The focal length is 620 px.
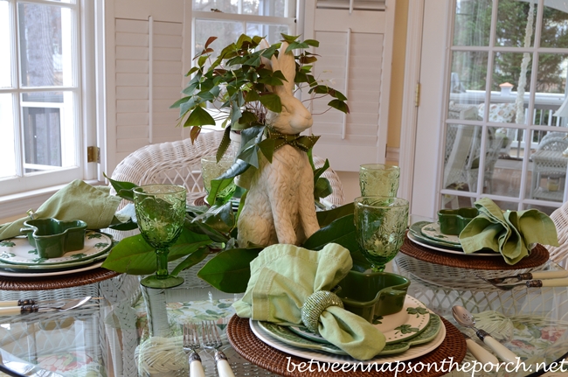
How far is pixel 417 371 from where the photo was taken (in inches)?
32.0

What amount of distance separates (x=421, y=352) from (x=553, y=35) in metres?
2.65

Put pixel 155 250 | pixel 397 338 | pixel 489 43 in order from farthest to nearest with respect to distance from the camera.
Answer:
pixel 489 43
pixel 155 250
pixel 397 338

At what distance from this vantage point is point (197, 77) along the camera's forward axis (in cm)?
120

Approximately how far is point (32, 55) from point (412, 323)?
2.27 m

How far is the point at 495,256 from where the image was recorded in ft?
4.36

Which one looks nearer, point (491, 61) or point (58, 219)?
point (58, 219)

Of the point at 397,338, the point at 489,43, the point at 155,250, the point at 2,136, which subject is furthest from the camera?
the point at 489,43

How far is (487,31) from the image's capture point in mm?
3160

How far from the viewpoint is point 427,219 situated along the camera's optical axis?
174 centimetres

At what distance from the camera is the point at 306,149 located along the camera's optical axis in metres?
1.21

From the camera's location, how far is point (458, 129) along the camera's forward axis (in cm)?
330

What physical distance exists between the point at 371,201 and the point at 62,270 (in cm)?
59

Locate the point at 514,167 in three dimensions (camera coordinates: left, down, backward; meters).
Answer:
(-1.19, -0.11, -3.23)

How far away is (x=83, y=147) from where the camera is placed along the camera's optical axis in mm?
2883

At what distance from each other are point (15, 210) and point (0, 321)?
1648 mm

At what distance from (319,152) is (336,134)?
0.44 ft

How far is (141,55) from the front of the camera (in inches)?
110

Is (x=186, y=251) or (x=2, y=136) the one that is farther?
(x=2, y=136)

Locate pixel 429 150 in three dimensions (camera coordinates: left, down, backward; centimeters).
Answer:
(-78, -21, -334)

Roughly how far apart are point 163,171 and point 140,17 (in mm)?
954

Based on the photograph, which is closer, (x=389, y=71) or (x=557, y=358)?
(x=557, y=358)

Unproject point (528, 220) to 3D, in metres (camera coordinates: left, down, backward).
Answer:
(-0.52, 0.07, -1.33)
